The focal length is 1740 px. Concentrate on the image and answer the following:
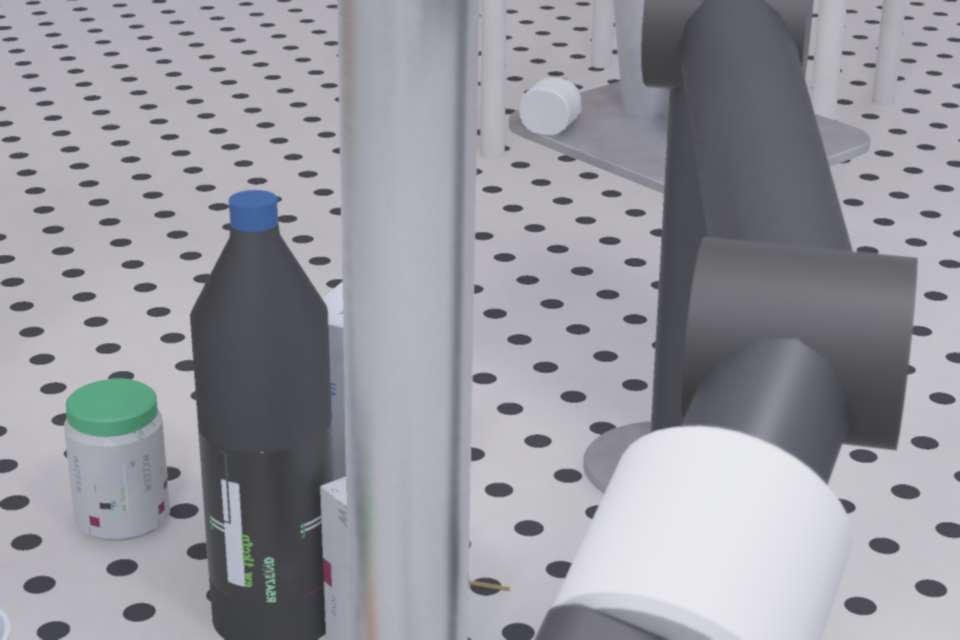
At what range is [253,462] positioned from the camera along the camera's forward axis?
1110 millimetres

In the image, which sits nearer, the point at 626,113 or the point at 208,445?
the point at 208,445

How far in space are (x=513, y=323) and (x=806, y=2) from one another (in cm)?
91.5

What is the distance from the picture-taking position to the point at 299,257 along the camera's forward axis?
176.6 centimetres

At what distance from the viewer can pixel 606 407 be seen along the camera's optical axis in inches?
58.50

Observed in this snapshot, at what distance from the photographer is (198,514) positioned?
1.329 metres

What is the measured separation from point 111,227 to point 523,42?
810 millimetres

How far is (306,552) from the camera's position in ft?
3.777

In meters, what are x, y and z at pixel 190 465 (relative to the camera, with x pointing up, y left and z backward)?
(-0.117, 0.232, -1.395)

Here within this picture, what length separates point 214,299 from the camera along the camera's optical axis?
1083 mm

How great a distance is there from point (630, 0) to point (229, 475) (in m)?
0.441

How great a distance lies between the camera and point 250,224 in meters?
1.070

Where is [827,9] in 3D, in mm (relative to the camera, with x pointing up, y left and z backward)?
(320, -358, -1795)

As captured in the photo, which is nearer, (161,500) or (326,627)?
(326,627)

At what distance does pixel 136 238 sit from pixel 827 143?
0.832m

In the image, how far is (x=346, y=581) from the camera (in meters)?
1.140

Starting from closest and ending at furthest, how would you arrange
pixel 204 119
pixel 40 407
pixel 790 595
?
pixel 790 595 → pixel 40 407 → pixel 204 119
